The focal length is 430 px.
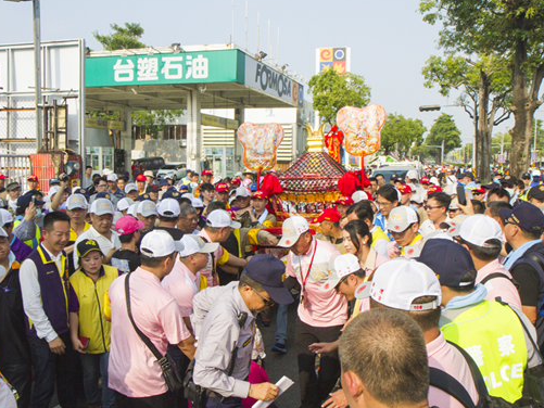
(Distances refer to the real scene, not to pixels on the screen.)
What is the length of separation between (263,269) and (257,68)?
16.1 metres

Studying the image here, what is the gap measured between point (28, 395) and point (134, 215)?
2883mm

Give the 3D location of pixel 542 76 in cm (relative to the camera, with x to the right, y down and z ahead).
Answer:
(937, -442, 1537)

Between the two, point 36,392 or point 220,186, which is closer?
point 36,392

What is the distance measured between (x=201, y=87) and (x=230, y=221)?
14.0 meters

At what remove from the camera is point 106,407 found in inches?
146

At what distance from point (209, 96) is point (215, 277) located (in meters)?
17.4

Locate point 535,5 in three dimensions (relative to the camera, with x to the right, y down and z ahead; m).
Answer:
(7.73, -5.81, 13.02)

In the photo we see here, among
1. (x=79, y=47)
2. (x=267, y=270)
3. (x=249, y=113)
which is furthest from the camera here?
(x=249, y=113)

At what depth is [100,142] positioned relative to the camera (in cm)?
2271

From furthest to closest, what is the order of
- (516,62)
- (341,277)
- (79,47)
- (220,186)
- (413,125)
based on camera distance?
(413,125) > (516,62) > (79,47) > (220,186) > (341,277)

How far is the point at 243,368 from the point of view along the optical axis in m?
2.63

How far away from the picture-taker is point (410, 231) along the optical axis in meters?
3.91

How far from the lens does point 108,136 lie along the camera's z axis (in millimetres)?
23295

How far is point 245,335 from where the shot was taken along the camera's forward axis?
258cm

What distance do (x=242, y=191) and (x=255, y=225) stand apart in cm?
85

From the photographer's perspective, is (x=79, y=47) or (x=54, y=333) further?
(x=79, y=47)

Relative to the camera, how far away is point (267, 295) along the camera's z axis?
2515mm

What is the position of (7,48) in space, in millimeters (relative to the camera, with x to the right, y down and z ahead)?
(-8513, -5005, 13832)

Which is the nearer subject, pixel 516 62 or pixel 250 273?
pixel 250 273

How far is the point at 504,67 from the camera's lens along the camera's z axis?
69.3 feet

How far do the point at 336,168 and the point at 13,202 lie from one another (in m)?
5.87

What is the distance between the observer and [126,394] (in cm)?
283
